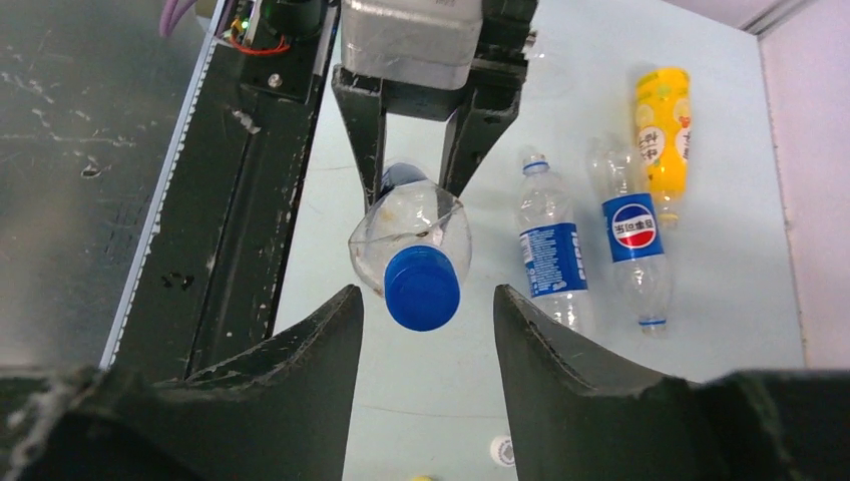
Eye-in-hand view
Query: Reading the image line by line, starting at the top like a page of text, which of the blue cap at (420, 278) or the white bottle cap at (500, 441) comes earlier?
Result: the blue cap
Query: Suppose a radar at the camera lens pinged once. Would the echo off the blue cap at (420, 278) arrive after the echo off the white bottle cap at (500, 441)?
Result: no
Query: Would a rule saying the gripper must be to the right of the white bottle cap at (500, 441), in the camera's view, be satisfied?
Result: no
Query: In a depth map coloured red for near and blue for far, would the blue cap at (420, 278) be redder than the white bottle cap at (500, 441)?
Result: yes
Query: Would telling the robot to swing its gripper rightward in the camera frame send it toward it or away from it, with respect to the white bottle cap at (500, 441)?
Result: toward it
